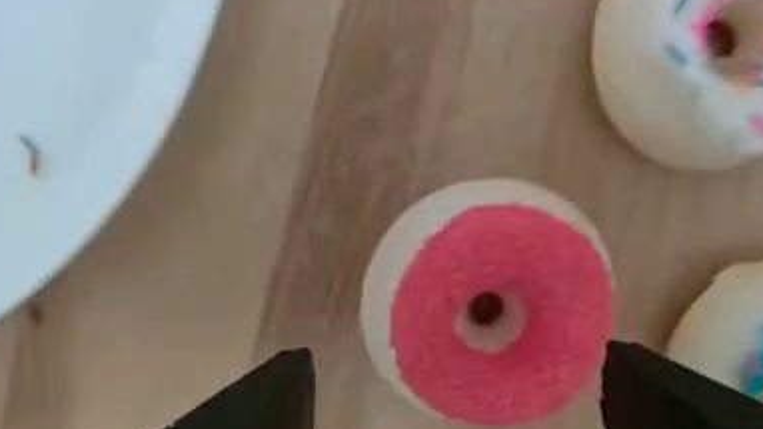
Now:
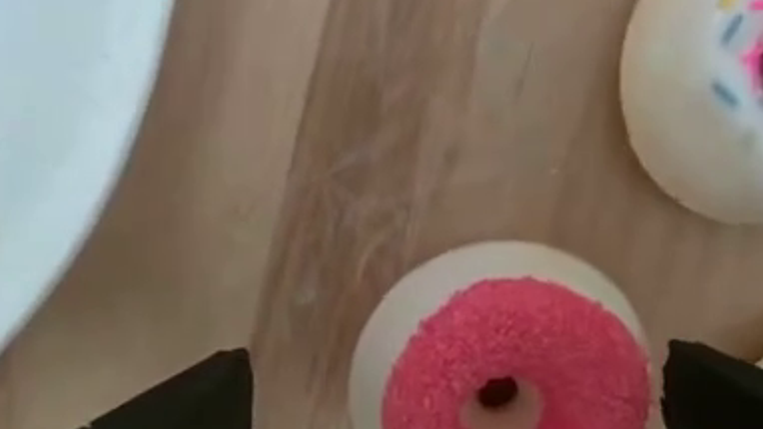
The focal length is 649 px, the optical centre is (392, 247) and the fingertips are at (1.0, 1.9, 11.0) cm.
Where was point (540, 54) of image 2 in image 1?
[526, 23]
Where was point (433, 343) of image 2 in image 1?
[434, 257]
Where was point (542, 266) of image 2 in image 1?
[526, 196]
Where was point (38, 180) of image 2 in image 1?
[101, 118]
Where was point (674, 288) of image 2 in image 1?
[636, 225]
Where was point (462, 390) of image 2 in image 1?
[458, 297]
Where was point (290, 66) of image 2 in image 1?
[316, 29]
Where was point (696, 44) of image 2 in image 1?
[652, 15]
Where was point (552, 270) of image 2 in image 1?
[535, 200]
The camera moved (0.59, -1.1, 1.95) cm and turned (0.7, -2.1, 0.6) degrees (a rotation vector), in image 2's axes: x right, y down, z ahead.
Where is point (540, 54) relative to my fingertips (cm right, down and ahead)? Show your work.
In image 1: (526, 23)
Lens distortion: small
With the camera's turn undone = (526, 23) rotated by (-0.7, 2.1, -0.6) degrees = (548, 29)
Parallax in y = 29 - 54 = -25 px
Pixels from centre = 29 - 247 = -218 px
Depth = (focal length · move down - pixels from centre · move ahead) / parallax = (649 · (-1.1) - (-218) · 1.95) / (-25) = (-713.9 - (-425.1)) / (-25) = -288.8 / (-25) = 11.6 cm
Right of the camera = (x - centre x) · depth / focal length = (540 - 392) · 11.6 / 649 = 2.6 cm
Down from the camera = (y - centre y) · depth / focal length = (54 - 247) · 11.6 / 649 = -3.4 cm
Offset = (right, down, depth) - fingertips = (2.6, -3.4, 11.6) - (1.0, 1.9, 11.0) = (1.6, -5.3, 0.6) cm
Between the fingers? no
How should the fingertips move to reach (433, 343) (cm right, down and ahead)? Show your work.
In image 1: (434, 257)
Lens distortion: small
With the camera's turn undone = (434, 257) rotated by (-0.7, 2.1, -0.6) degrees = (458, 264)
Parallax in y = 264 - 343 = -79 px
Pixels from centre = 264 - 247 = 17 px
Depth = (focal length · move down - pixels from centre · move ahead) / parallax = (649 · (-1.1) - 17 · 1.95) / (-79) = (-713.9 - 33.15) / (-79) = -747.05 / (-79) = 9.5 cm
Right of the camera = (x - centre x) · depth / focal length = (433 - 392) · 9.5 / 649 = 0.6 cm
Down from the camera = (y - centre y) · depth / focal length = (343 - 247) · 9.5 / 649 = 1.4 cm
Offset = (right, down, depth) - fingertips = (0.6, 1.4, 9.5) - (1.0, 1.9, 11.0) = (-0.4, -0.5, -1.5) cm
Between the fingers? yes
